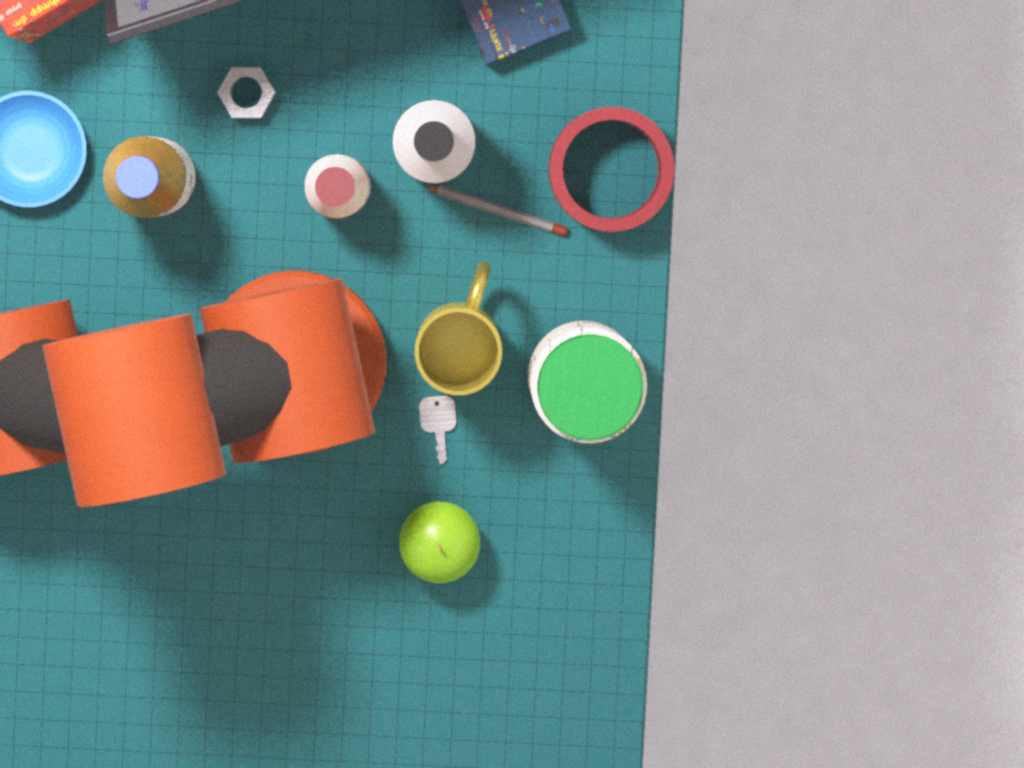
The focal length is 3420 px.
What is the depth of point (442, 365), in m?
2.667
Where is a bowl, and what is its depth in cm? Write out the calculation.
Pixel: (38, 149)
Opposite edges: (43, 93), (43, 204)
Apparent span = 204 − 93 = 111 px
Physical span ≈ 8.5 cm
Depth = focal length × physical span ÷ apparent span = 3420 × 8.5 ÷ 111 = 261.9 cm
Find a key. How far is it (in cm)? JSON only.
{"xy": [438, 420], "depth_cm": 267.0}
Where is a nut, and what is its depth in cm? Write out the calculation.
Pixel: (237, 76)
Opposite edges: (217, 92), (275, 92)
Apparent span = 275 − 217 = 58 px
Physical span ≈ 4.5 cm
Depth = focal length × physical span ÷ apparent span = 3420 × 4.5 ÷ 58 = 265.3 cm
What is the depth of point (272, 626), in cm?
268.2
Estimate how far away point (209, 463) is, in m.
2.411
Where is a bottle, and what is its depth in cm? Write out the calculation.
Pixel: (434, 141)
Opposite edges: (393, 142), (474, 142)
Apparent span = 474 − 393 = 81 px
Physical span ≈ 6.1 cm
Depth = focal length × physical span ÷ apparent span = 3420 × 6.1 ÷ 81 = 257.6 cm
